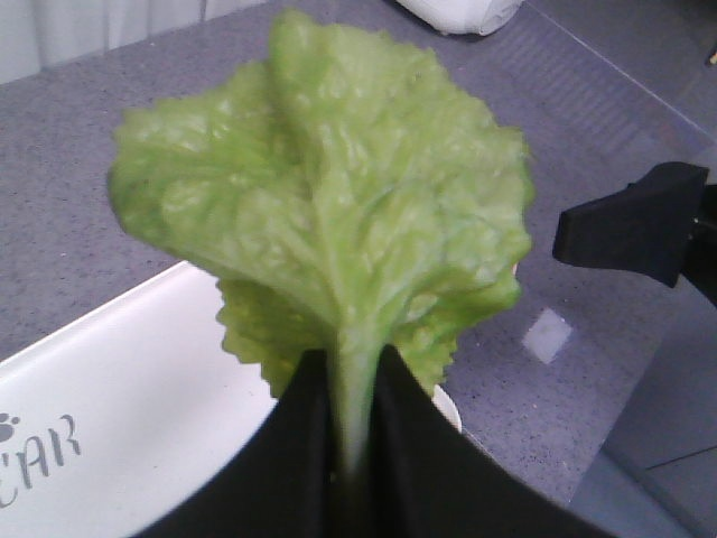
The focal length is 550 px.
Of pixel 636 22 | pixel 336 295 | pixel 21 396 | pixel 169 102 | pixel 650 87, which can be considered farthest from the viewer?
pixel 636 22

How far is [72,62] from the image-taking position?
58.9 centimetres

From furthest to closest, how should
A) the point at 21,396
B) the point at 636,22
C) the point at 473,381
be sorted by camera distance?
the point at 636,22 → the point at 473,381 → the point at 21,396

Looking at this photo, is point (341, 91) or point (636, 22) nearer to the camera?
point (341, 91)

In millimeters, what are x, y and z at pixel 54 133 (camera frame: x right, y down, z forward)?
(-277, -105, 529)

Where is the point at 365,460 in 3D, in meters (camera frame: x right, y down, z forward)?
(0.003, 0.038, 0.099)

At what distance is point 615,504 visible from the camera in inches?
53.94

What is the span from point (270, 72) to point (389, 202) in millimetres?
49

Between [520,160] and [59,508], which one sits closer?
[520,160]

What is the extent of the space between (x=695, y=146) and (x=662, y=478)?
2.826 feet

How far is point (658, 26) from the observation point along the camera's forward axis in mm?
1037

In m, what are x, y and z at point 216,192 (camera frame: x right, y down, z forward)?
(-0.027, -0.011, 0.116)

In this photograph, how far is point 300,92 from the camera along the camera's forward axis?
0.129 m

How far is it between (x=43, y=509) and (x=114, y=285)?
16.9cm

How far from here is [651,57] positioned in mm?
961

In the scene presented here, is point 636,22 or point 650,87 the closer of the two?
point 650,87

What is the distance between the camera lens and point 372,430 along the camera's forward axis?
0.095 m

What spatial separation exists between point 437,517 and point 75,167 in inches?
20.92

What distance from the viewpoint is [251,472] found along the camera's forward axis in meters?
0.072

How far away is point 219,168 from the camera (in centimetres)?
12.6

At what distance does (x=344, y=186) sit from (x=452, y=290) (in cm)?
3.3

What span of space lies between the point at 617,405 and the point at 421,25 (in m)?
0.578

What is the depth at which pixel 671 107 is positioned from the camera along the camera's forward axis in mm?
887
